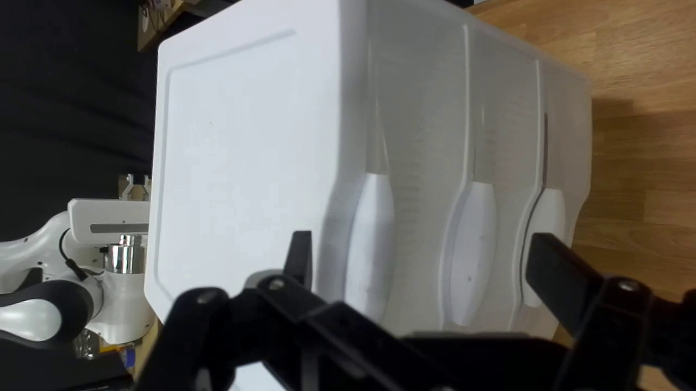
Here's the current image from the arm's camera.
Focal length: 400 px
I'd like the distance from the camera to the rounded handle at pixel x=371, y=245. Roughly 7 inches.
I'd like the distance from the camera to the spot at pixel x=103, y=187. Roughly 66 inches.
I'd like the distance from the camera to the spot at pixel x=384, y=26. Roughly 8 inches.
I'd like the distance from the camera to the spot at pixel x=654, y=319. Roughly 4 inches.
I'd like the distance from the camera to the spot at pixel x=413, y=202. Roughly 8 inches.
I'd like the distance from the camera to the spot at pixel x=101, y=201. Roughly 26 inches.
